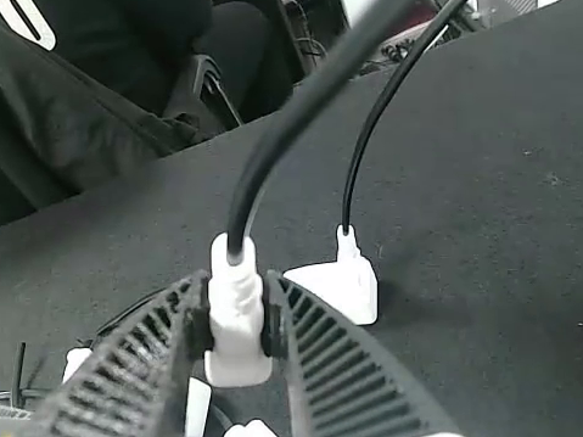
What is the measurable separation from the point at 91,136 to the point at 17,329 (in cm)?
16.0

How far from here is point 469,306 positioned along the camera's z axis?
0.265 metres

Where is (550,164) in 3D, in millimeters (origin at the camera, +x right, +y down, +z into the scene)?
(138, -29, 301)

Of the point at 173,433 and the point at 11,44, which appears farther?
the point at 11,44

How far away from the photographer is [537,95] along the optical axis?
0.337m

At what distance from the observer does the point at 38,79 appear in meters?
0.417

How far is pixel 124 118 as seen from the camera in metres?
0.457

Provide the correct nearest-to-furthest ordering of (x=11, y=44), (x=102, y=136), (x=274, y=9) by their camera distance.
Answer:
1. (x=11, y=44)
2. (x=102, y=136)
3. (x=274, y=9)

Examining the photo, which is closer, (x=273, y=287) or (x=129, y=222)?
(x=273, y=287)

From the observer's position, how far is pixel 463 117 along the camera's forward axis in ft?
1.146

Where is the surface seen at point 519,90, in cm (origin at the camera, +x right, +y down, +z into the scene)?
(14.0, -7.9, 34.5)

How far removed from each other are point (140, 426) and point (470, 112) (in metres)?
0.312

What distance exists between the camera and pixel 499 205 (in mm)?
296

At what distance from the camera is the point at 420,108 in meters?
0.369

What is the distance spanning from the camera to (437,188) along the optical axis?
320mm

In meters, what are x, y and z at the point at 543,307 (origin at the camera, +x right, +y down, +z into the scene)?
(0.113, 0.040, 0.252)

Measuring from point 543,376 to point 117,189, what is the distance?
0.338 m

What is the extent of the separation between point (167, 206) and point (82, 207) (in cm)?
9.0

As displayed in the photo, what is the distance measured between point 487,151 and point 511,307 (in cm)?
10.4

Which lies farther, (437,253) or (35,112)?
(35,112)

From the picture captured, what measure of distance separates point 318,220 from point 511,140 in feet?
0.396

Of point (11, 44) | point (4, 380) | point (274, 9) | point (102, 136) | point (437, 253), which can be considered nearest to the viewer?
point (437, 253)

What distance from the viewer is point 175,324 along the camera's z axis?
113mm
